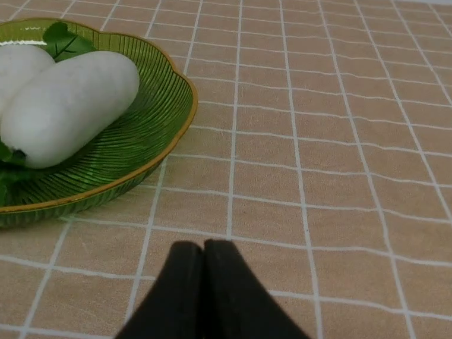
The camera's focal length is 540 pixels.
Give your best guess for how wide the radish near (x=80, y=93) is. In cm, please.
Around 5.2 centimeters

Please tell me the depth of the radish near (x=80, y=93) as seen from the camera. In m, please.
Around 0.329 meters

